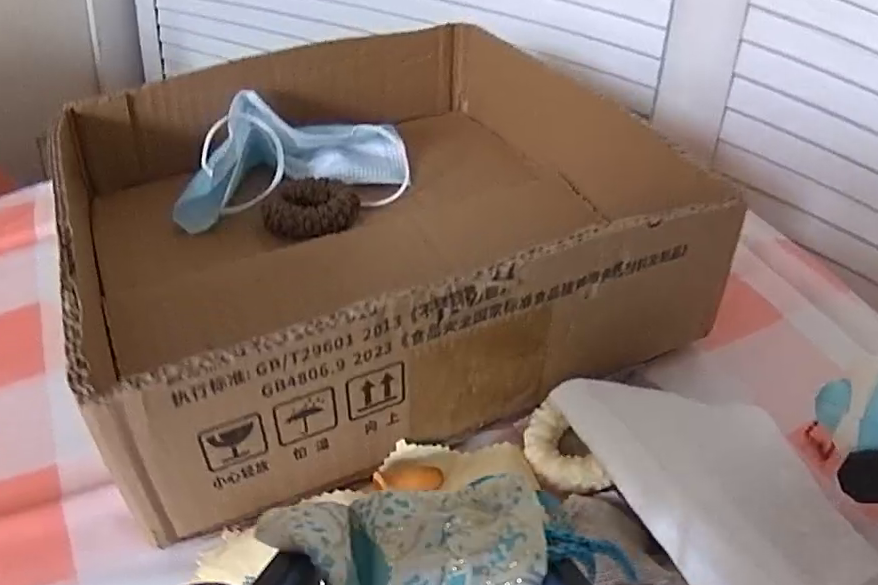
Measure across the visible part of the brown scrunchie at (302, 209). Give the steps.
True size ≈ 4.8 cm
Edge pixels: (263, 217), (359, 198)
Size in the image = √((359 - 263)² + (217 - 198)²) = 98 px
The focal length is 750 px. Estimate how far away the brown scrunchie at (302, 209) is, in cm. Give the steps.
Distance from the camera = focal length · true size / size in the image = 750 · 4.8 / 98 = 36.7 cm
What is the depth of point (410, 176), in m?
0.401
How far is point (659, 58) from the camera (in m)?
0.498
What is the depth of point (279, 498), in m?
0.251
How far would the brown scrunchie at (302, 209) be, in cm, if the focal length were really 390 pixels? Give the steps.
Distance from the camera = focal length · true size / size in the image = 390 · 4.8 / 98 = 19.1 cm
